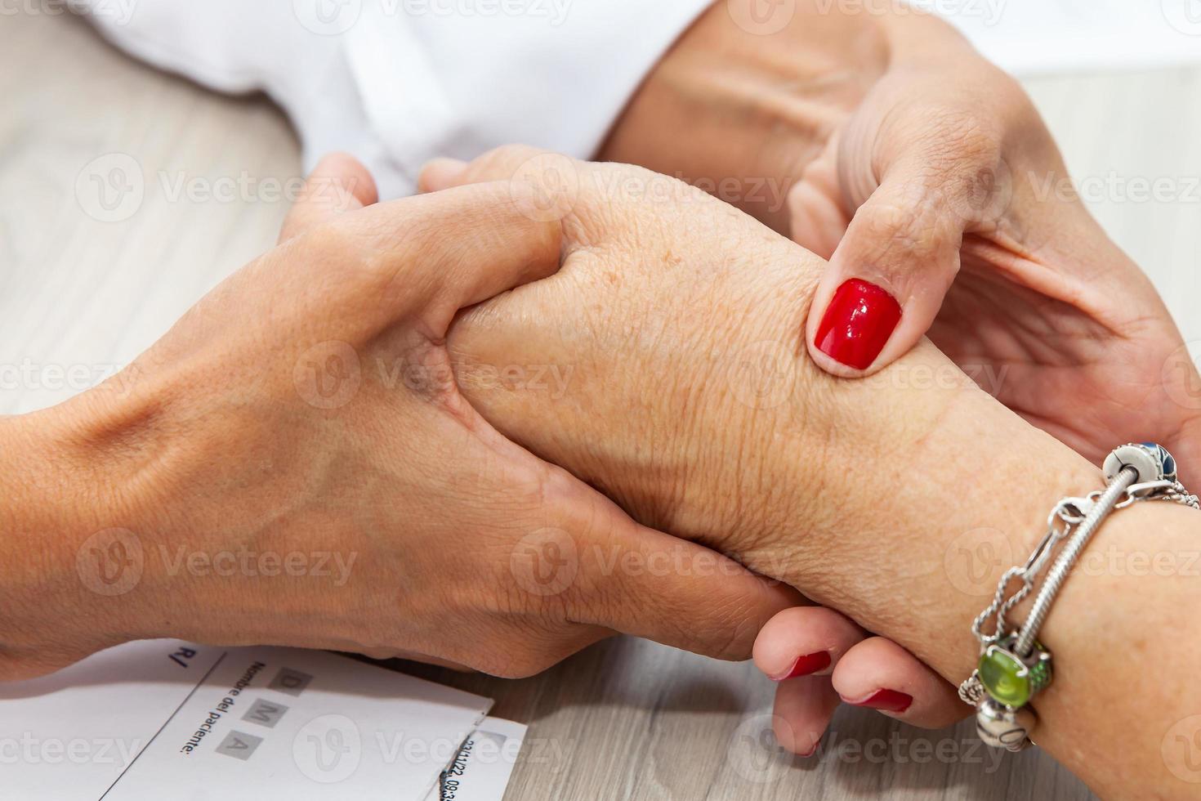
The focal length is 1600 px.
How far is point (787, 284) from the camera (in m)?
0.346
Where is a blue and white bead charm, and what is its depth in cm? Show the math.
Location: (1142, 463)
Endpoints: (1105, 460), (1175, 465)
Size in the image = √((1175 − 1105)² + (465 − 460)²) = 70 px
Real size ≈ 1.4 cm
Depth = focal length × real size / size in the image = 1600 × 1.4 / 70 = 32.0 cm
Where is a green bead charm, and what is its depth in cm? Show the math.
Location: (1014, 673)
Endpoints: (979, 673), (1050, 673)
Size in the image = 1050 − 979 = 71 px
Real size ≈ 1.4 cm
Depth = focal length × real size / size in the image = 1600 × 1.4 / 71 = 31.5 cm
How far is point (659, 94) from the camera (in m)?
0.465
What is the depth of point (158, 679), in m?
0.360
